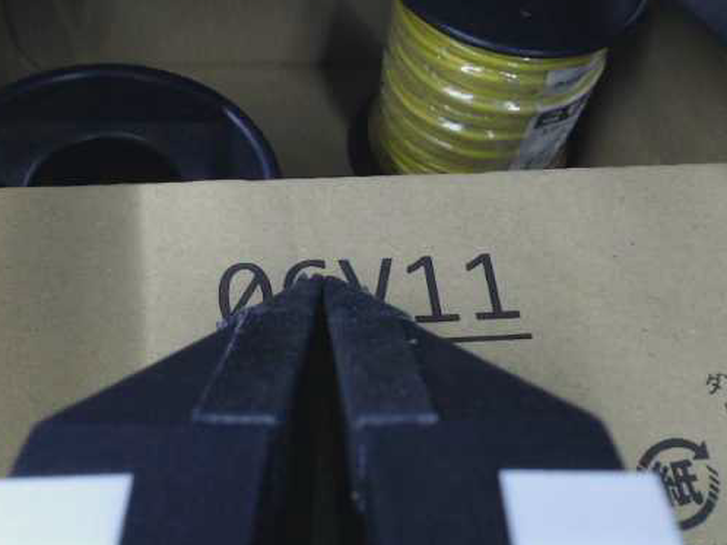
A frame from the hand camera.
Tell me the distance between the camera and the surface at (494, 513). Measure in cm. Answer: 8.0 cm
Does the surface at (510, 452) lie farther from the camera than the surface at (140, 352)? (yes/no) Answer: no
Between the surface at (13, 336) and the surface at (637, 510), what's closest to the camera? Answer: the surface at (637, 510)
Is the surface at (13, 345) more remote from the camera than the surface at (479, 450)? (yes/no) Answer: yes
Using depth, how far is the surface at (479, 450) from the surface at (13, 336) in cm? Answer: 8.3 cm
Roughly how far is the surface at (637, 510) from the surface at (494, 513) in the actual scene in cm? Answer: 1.2 cm
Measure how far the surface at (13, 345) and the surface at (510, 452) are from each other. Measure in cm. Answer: 8.5 cm
